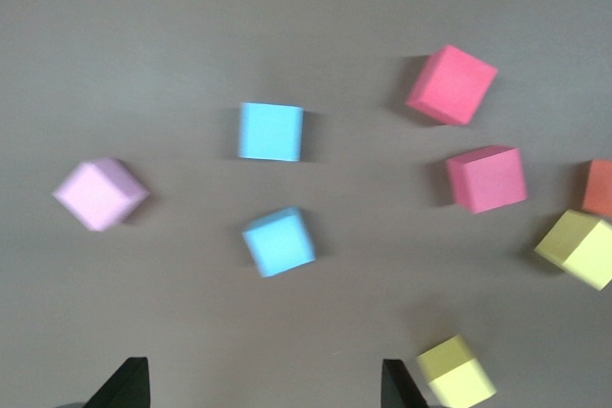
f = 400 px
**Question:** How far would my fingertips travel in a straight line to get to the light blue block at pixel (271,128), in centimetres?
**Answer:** 32.4 cm

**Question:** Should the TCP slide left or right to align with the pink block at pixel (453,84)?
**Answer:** Right

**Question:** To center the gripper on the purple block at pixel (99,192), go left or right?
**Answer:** Left

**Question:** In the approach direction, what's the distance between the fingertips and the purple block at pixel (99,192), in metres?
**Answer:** 0.308 m

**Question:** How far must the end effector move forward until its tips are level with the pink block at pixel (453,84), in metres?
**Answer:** 0.272 m

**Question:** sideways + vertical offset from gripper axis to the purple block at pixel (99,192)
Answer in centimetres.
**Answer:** Left: 21.5 cm, up: 8.2 cm

